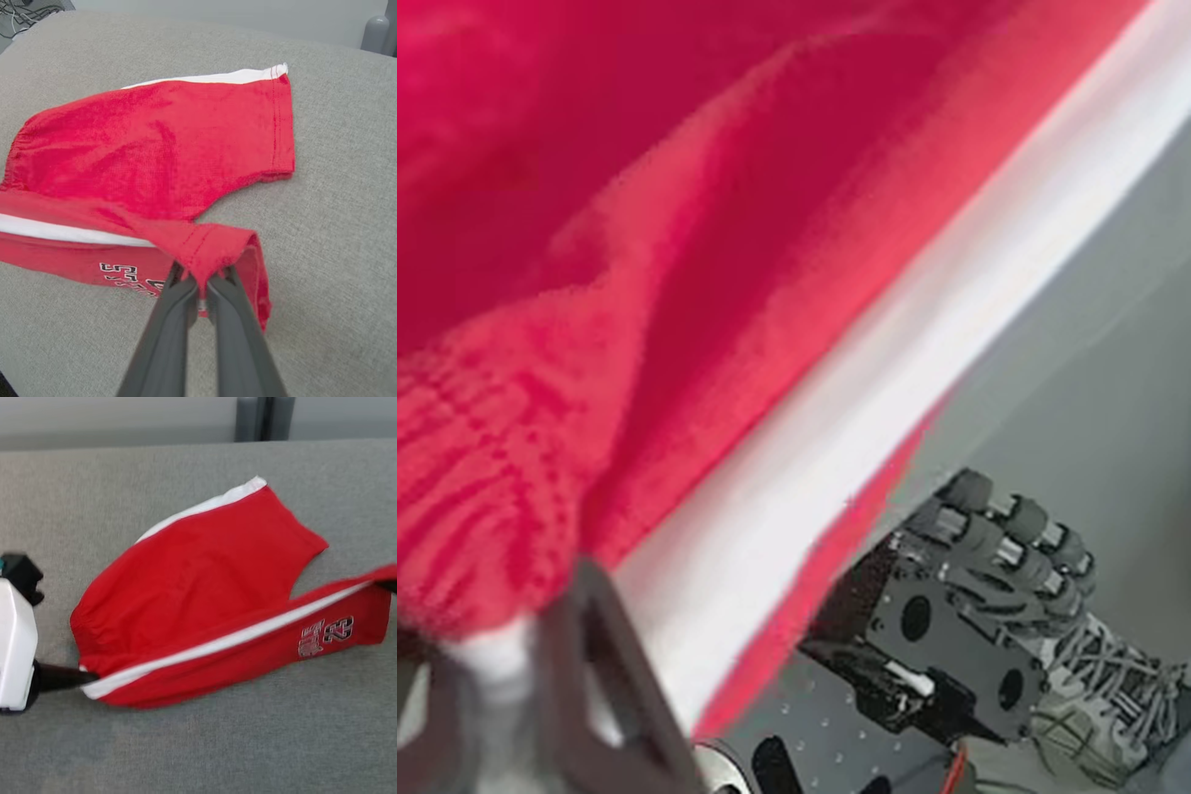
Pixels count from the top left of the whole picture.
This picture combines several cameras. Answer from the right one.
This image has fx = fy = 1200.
Operator: how about the spot at pixel (1148, 99), is it farther than 0.1 m from the camera
True or false?
Robot: true
Operator: What's nearer the camera in this picture, the spot at pixel (507, 133) or the spot at pixel (859, 289)?
Robot: the spot at pixel (859, 289)
Operator: If I'm looking through this camera, how far away is the spot at pixel (1011, 110)?
Robot: 0.149 m
Operator: depth of the spot at pixel (835, 223)
Robot: 0.138 m
